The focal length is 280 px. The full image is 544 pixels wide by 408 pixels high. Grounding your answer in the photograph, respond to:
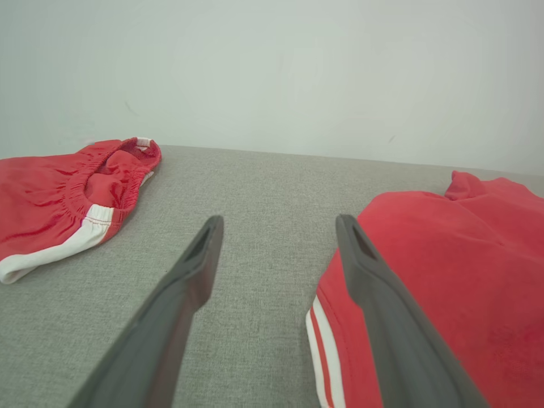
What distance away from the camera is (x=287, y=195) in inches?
13.06

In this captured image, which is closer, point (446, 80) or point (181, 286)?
point (181, 286)

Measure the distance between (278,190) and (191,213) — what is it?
111 millimetres

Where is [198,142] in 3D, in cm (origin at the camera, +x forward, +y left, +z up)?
(65.1, 17.0, 14.3)

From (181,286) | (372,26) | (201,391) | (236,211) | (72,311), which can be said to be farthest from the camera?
(372,26)

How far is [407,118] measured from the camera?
0.612 meters

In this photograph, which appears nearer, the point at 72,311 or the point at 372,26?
the point at 72,311

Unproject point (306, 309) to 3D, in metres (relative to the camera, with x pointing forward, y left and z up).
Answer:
(0.201, -0.026, -0.079)

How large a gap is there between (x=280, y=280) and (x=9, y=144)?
80.8 cm

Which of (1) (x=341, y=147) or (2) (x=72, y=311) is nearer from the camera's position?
(2) (x=72, y=311)

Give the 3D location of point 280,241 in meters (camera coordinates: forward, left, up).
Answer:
(0.260, -0.009, -0.036)

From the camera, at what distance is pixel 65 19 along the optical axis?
0.536 meters

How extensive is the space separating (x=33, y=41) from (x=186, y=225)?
60.4cm

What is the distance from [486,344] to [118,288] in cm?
26.5

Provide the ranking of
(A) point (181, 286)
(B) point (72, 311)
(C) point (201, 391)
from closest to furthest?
(A) point (181, 286)
(C) point (201, 391)
(B) point (72, 311)

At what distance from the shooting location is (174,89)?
59.7cm

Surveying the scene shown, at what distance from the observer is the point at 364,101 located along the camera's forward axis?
598 millimetres

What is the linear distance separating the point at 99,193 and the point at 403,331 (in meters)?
0.299

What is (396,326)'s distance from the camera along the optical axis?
2.51 inches

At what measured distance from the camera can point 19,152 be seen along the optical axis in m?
0.667

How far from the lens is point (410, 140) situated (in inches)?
25.01

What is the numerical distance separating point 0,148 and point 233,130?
0.585 m

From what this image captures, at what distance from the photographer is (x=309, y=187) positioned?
1.158 ft
